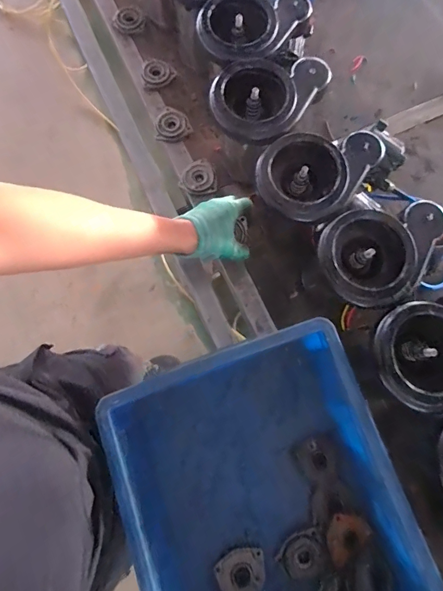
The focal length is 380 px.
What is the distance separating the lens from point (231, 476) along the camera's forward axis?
567 millimetres

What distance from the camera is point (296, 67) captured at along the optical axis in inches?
18.95

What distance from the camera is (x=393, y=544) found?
1.672 ft

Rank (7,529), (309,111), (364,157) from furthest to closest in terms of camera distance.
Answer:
(309,111) → (364,157) → (7,529)

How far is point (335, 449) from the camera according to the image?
549 mm

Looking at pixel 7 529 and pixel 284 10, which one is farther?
pixel 284 10

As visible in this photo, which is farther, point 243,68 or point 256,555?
point 256,555

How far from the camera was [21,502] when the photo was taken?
1.045 ft

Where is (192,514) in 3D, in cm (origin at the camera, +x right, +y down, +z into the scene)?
(-3.8, 29.2, 54.8)

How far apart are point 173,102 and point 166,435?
574 mm

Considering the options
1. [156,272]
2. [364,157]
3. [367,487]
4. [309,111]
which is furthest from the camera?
[156,272]

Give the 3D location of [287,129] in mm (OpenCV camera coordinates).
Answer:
(87, -220, 477)

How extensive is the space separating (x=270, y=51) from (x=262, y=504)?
25.05 inches

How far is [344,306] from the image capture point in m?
0.612

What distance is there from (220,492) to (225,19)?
0.672 meters

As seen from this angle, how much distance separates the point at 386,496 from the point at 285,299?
0.293 metres

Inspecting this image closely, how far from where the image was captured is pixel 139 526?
44.1 centimetres

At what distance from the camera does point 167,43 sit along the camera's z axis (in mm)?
711

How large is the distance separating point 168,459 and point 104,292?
3.190 feet

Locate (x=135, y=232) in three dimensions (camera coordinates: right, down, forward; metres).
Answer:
(-0.102, -0.076, 0.444)

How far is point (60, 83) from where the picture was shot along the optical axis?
65.81 inches

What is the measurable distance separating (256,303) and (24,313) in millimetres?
1036

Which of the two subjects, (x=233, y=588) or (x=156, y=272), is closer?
(x=233, y=588)
